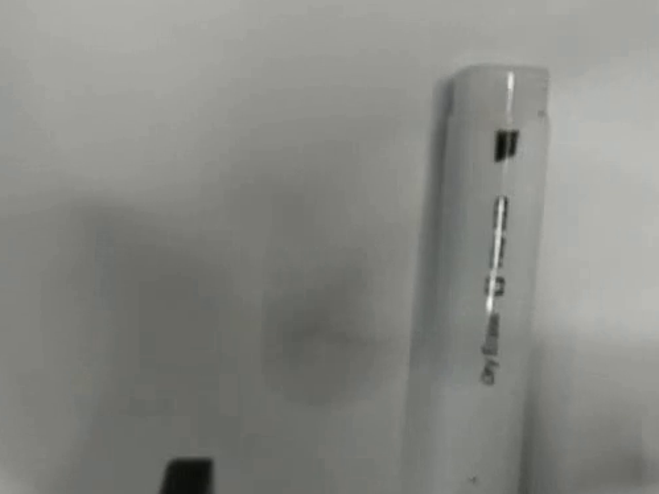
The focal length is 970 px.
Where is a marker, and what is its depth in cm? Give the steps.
Position in the image: (468, 382)
Opposite edges: (408, 387), (524, 396)
Size in the image = sqrt((524 - 408)**2 + (396 - 387)**2) = 116 px
Real size ~ 2.1 cm
Distance from the camera = focal length * real size / size in the image = 970 * 2.1 / 116 = 17.6 cm
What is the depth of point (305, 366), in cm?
17.9
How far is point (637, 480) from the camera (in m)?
0.184
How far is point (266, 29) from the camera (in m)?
0.163
